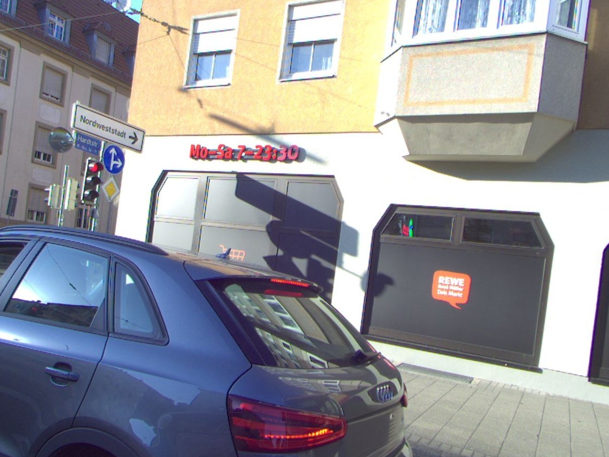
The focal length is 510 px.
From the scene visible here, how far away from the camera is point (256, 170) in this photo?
430 inches

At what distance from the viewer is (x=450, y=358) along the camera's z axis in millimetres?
8810

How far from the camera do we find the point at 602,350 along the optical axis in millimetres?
8008

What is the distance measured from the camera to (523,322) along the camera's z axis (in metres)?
8.51

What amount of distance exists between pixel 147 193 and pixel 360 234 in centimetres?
551

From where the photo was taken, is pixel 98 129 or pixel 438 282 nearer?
pixel 438 282

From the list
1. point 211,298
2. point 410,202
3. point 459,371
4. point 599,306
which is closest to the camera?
point 211,298

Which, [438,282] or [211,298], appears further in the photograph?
[438,282]

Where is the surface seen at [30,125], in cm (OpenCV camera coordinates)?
(-1515, -547, 2729)

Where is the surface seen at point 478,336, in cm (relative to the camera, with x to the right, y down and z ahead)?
(294, 179, 876)

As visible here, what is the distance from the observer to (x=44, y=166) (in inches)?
1109

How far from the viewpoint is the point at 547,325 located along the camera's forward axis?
830cm

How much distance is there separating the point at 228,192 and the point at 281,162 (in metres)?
1.43

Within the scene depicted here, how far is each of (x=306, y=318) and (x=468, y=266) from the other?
22.7ft

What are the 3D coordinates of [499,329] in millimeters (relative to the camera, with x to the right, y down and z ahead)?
(3228, 1636, 8642)

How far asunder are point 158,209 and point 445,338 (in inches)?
281

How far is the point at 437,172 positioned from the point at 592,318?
332 centimetres

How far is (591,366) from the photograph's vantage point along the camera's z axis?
316 inches

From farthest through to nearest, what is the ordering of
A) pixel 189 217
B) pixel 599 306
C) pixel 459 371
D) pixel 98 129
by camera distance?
1. pixel 189 217
2. pixel 98 129
3. pixel 459 371
4. pixel 599 306

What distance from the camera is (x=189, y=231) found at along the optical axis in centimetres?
1152

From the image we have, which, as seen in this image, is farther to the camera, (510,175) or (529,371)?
(510,175)

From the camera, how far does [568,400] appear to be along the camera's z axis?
7843 mm

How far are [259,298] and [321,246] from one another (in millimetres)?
7779
